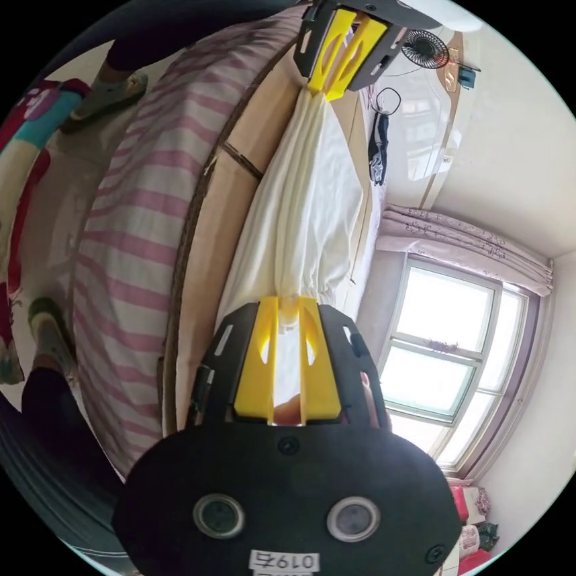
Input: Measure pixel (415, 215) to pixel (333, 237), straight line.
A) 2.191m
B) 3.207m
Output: B)
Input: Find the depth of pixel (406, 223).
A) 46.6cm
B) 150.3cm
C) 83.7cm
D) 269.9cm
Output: D)
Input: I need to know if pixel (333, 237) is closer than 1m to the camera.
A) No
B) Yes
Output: B)
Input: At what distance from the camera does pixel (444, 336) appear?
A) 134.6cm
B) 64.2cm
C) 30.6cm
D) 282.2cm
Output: D)
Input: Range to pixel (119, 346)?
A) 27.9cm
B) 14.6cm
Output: B)
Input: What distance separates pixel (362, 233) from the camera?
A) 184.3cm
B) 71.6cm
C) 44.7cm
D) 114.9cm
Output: D)
